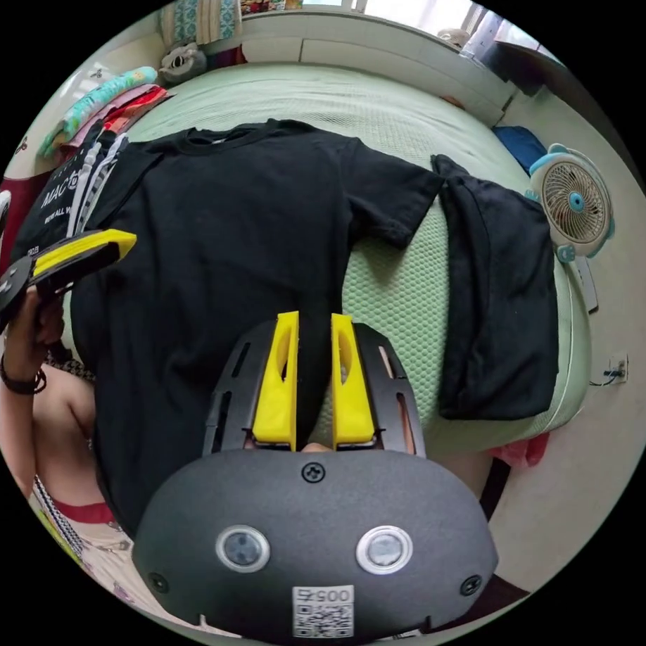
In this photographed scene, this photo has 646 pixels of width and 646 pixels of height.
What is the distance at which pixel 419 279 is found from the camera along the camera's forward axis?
183 millimetres

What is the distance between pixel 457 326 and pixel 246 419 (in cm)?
18.1

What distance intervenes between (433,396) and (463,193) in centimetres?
23.6

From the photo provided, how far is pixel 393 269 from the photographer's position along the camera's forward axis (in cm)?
18.2

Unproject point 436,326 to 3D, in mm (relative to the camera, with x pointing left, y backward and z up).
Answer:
(-110, -173, -4)

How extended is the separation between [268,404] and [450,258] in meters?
0.220

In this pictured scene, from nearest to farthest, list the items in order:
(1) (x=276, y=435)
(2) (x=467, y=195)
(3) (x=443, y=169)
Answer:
(1) (x=276, y=435), (2) (x=467, y=195), (3) (x=443, y=169)

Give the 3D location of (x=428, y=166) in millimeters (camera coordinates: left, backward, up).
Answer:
(-167, -228, 247)

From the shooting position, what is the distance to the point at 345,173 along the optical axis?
191mm

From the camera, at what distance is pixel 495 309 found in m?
0.144

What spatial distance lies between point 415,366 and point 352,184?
0.659 feet

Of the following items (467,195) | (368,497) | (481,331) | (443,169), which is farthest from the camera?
(443,169)

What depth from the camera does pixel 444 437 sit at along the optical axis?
166mm

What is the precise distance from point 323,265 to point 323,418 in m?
0.132

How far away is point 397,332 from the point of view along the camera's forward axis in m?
0.169

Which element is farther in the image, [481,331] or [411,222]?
[411,222]

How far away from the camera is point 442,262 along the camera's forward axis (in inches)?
7.59

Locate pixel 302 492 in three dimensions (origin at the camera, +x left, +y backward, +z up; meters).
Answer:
(0.005, -0.040, -0.045)

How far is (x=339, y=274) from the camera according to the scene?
0.174 m

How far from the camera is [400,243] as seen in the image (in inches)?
6.91

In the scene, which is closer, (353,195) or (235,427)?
(235,427)

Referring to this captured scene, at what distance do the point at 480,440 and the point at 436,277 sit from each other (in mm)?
213

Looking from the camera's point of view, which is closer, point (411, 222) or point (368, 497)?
point (368, 497)
